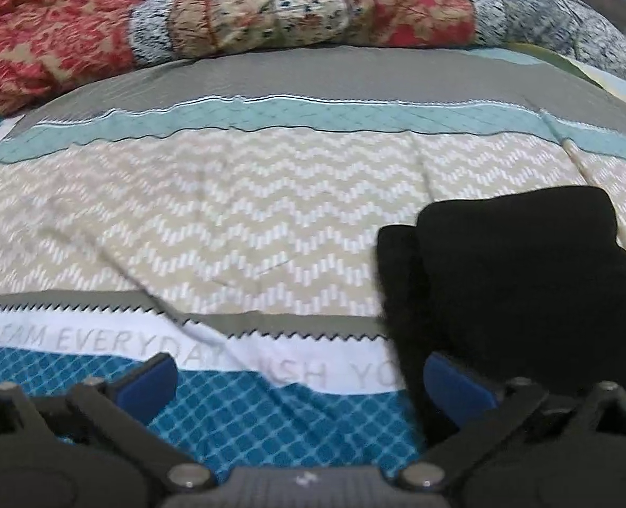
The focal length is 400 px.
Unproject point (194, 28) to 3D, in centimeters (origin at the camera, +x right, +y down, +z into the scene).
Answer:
(-20.5, -39.6, 59.1)

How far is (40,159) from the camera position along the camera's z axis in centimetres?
45.1

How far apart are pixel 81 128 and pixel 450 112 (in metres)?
0.536

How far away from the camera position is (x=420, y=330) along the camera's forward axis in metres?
0.246

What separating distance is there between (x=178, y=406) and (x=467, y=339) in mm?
181

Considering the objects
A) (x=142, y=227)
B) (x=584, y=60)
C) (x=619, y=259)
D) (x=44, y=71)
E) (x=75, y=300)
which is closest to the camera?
(x=619, y=259)

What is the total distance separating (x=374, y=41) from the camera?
0.663 m

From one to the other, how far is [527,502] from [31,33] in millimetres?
955

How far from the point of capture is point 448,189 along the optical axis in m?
0.389

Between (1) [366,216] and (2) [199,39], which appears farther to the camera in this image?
(2) [199,39]

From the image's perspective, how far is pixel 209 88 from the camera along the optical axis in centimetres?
55.0

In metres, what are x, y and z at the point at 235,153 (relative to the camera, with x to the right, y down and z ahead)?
(-0.086, -0.113, 0.430)

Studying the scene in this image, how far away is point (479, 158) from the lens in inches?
16.83

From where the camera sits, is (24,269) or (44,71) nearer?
(24,269)

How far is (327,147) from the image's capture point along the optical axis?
0.446 meters

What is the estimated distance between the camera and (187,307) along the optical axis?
287 millimetres

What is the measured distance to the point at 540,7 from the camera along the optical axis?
0.642m

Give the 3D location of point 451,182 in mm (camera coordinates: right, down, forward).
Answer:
(147, -77, 399)

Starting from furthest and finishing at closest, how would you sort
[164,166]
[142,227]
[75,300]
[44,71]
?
1. [44,71]
2. [164,166]
3. [142,227]
4. [75,300]

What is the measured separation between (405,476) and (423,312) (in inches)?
7.86

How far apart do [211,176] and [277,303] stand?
179 mm

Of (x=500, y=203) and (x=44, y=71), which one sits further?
(x=44, y=71)

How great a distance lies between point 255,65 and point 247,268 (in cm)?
44.2
